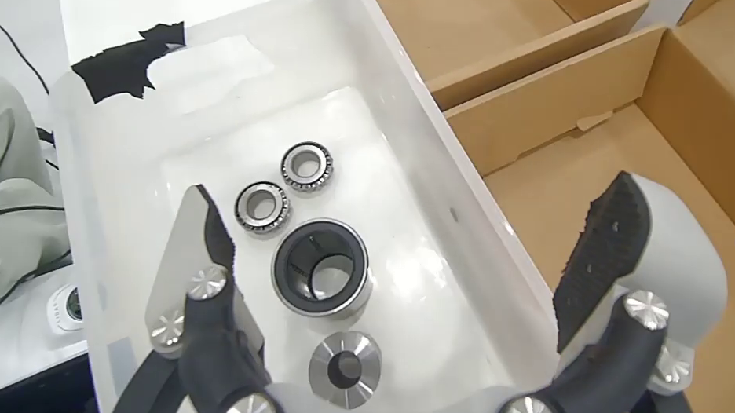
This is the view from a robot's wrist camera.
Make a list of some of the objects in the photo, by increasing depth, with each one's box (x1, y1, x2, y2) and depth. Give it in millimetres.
silver roller bearing: [309, 331, 382, 410], 192 mm
silver roller bearing: [235, 181, 291, 234], 273 mm
silver roller bearing: [281, 141, 334, 192], 290 mm
white round device: [46, 285, 82, 335], 437 mm

